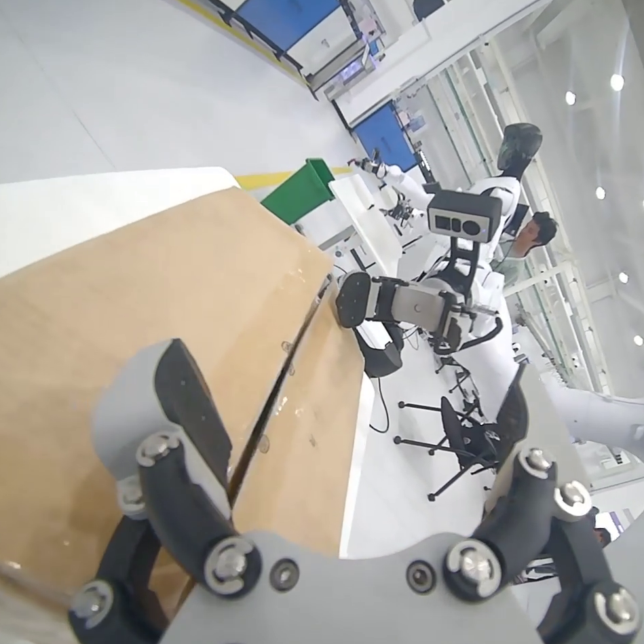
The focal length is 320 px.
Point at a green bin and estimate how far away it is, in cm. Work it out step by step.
Pixel: (302, 191)
Endpoints: (288, 178), (315, 207)
Apparent span = √((315 - 288)² + (207 - 178)²) = 40 px
True span ≈ 22.7 cm
Distance from the camera = focal length × true span / apparent span = 320 × 22.7 / 40 = 181.6 cm
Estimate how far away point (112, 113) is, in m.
1.296
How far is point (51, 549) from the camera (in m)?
0.101
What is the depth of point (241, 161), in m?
2.139
